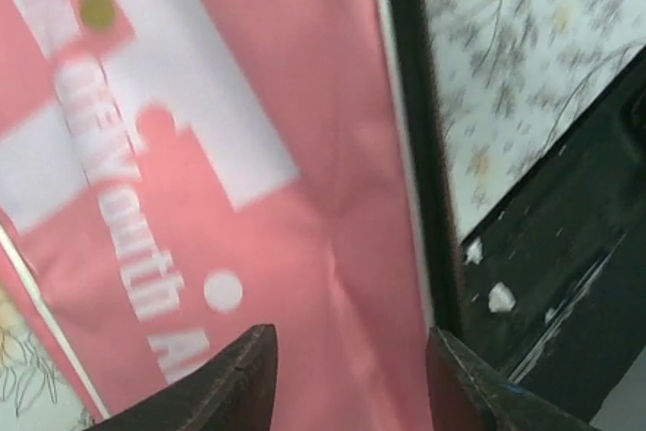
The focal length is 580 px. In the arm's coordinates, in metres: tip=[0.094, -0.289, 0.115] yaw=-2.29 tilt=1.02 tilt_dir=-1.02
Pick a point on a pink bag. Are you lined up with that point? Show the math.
Pink bag: pixel (164, 145)
Spot straight below the gripper: (253, 331)
Gap right in the picture ≈ -0.040 m
Gap up in the picture ≈ 0.066 m
Picture right, in the arm's axes = (cos(yaw), sin(yaw)) = (cos(-2.29), sin(-2.29)) = (-0.659, -0.752)
Picture up, in the arm's axes = (-sin(yaw), cos(yaw)) = (0.752, -0.659)
Move = gap right × picture right + gap up × picture up = -0.040 × (-0.659, -0.752) + 0.066 × (0.752, -0.659) = (0.076, -0.013) m
New position = tip + move = (0.094, -0.289) + (0.076, -0.013) = (0.170, -0.302) m
Distance to move = √(0.076² + (-0.013)²) = 0.077 m
Lined up (within 0.02 m)? 0.077 ≥ 0.02, so no
